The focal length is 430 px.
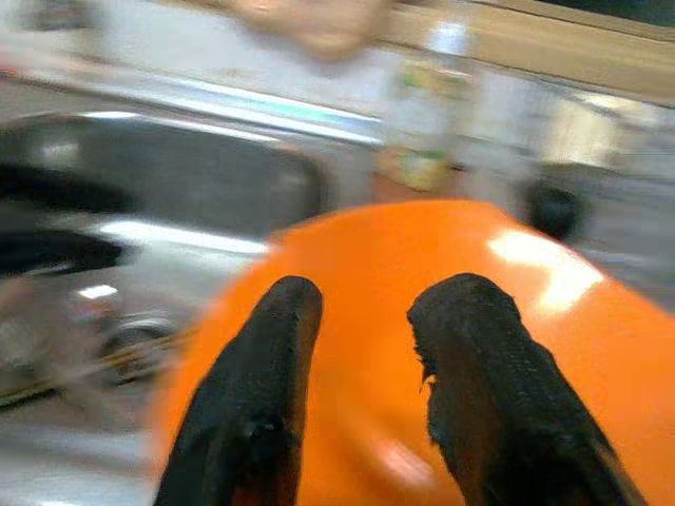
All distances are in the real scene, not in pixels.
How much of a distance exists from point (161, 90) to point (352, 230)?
0.424 metres

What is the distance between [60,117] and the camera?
454 millimetres

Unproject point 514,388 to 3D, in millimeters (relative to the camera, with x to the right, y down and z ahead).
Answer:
(26, 21, 63)

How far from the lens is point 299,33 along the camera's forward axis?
1.610 ft

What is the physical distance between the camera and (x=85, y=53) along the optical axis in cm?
54.0

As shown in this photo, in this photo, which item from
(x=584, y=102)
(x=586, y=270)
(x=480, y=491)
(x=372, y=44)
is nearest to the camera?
(x=480, y=491)

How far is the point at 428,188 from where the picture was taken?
43.8 cm

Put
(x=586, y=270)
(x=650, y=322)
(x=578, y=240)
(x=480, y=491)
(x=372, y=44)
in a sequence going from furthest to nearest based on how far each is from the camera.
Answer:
(x=372, y=44) > (x=578, y=240) > (x=586, y=270) > (x=650, y=322) > (x=480, y=491)

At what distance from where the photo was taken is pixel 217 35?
1.690 feet

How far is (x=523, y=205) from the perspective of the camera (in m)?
0.376

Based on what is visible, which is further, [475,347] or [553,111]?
[553,111]

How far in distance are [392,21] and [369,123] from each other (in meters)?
0.118

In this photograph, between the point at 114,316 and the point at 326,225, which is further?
the point at 114,316

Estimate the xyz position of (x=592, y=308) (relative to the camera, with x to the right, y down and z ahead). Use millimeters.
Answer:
(130, 30, 214)

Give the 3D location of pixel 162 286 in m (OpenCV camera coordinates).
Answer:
(-0.197, 0.042, 0.481)

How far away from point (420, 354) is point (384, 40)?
48.9 cm

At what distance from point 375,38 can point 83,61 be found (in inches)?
14.50

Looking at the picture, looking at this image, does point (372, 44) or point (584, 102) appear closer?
point (584, 102)

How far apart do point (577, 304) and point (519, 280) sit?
0.030 m

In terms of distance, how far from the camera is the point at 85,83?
52.0 centimetres

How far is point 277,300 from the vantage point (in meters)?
0.086

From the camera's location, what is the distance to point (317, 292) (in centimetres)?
10.2

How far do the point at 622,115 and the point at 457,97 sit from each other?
0.161m
